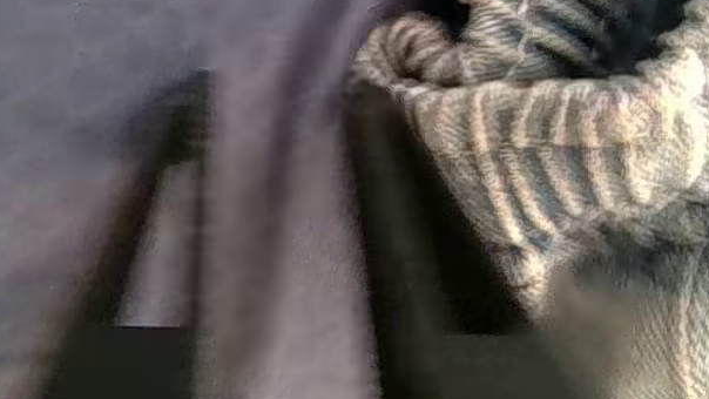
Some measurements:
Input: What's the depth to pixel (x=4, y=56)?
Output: 9.4 centimetres
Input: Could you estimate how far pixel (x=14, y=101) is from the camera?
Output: 9.7 centimetres
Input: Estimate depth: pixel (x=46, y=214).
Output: 10.4 centimetres
